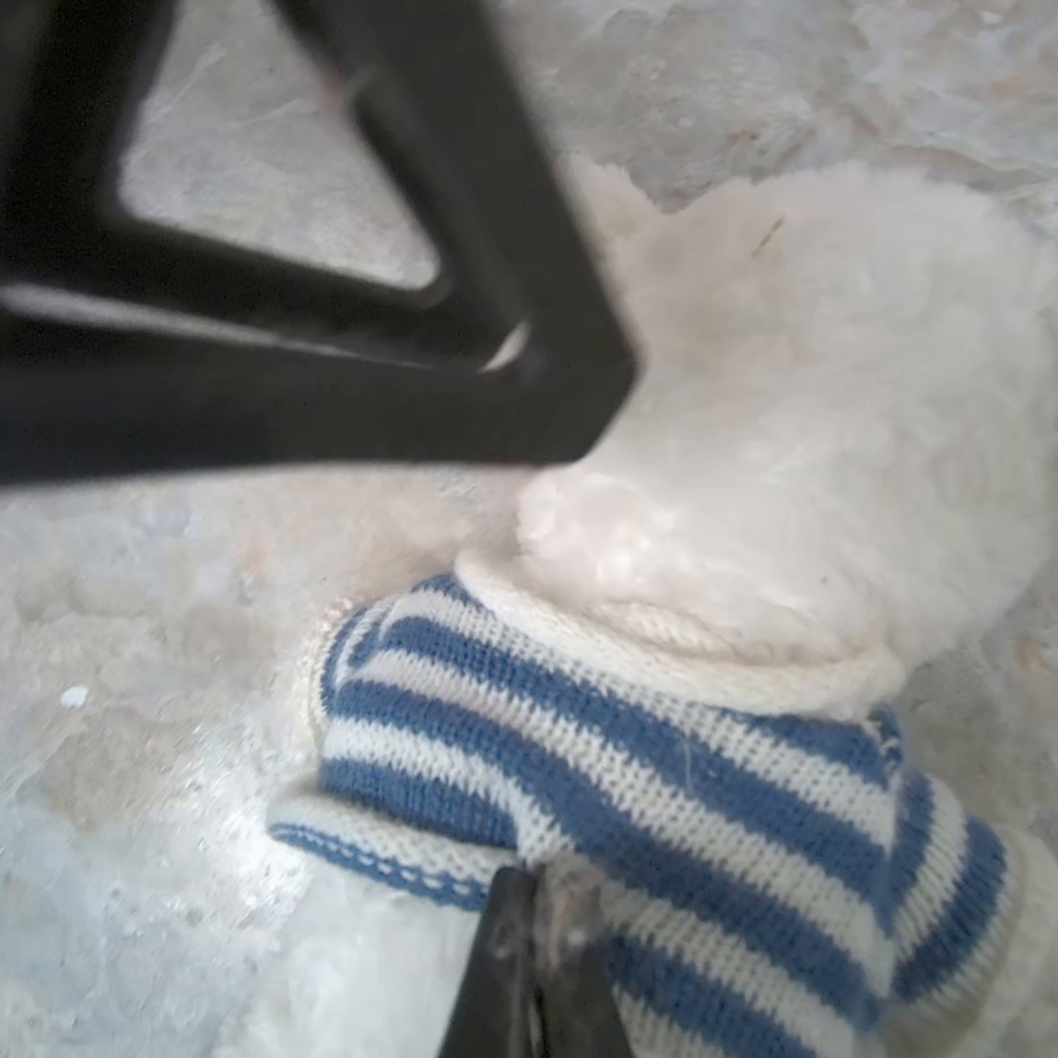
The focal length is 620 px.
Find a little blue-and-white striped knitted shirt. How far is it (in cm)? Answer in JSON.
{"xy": [824, 910], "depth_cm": 9.6}
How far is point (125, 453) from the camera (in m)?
0.049
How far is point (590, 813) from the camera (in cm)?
9.8
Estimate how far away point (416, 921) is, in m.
0.101
